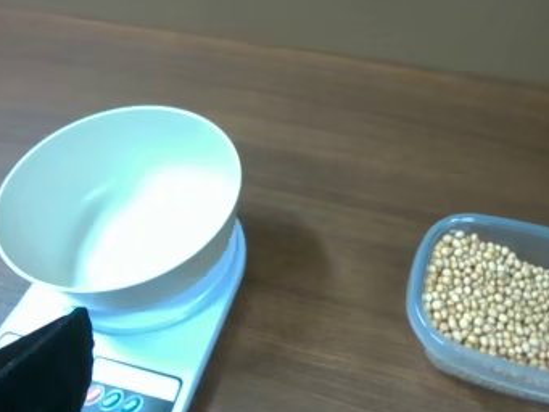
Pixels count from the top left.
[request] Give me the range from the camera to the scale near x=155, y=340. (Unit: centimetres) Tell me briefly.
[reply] 36.9 cm or so.
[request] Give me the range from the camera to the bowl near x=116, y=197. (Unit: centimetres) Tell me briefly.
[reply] 43.4 cm or so.
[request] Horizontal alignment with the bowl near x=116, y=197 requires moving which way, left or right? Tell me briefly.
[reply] Should be left.
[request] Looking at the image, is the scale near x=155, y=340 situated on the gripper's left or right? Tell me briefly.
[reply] It's left for the scale near x=155, y=340.
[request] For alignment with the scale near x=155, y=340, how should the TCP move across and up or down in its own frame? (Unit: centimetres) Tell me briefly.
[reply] Move 13.7 cm left and 20.3 cm down.
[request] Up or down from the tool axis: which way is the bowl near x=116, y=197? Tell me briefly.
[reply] Move down.
